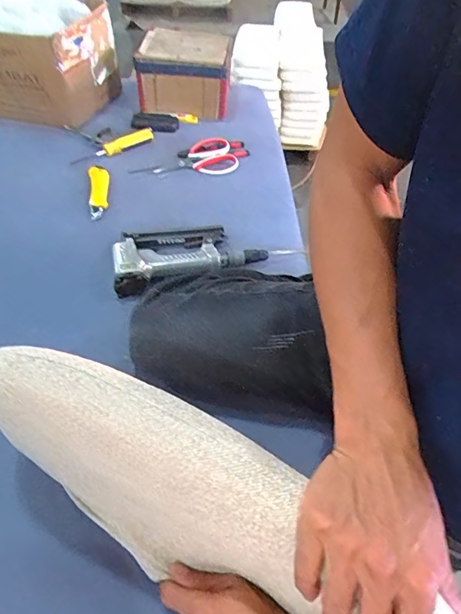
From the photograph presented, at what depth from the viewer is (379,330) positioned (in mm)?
328

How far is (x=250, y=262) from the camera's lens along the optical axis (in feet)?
2.441

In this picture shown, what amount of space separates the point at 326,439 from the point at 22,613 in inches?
14.46

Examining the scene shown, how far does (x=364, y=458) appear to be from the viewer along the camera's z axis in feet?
0.990

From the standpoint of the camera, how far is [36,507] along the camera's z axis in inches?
19.07

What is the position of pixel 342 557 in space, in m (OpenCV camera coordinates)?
(0.069, 0.154, 0.272)

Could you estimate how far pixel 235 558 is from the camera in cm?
36.6

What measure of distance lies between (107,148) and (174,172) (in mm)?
148

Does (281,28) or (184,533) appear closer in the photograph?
(184,533)

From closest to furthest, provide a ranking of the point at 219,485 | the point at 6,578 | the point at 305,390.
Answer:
the point at 219,485 → the point at 6,578 → the point at 305,390

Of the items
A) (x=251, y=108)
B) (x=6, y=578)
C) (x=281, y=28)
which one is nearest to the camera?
(x=6, y=578)

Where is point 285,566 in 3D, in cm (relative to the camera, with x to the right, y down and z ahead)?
(4.1, 19.4, 33.0)

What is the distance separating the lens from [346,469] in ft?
0.992

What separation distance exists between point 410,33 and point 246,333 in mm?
319

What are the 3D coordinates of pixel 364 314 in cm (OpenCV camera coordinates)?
(10.0, 0.6, 33.2)

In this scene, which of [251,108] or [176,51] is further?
[251,108]

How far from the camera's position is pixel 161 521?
388 mm

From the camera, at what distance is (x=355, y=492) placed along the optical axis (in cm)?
29.0

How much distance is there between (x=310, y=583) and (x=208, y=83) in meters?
1.009

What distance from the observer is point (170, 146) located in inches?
38.27

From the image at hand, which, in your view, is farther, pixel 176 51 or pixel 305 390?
pixel 176 51

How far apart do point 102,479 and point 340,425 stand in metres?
0.217

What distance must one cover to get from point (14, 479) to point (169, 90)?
0.863m
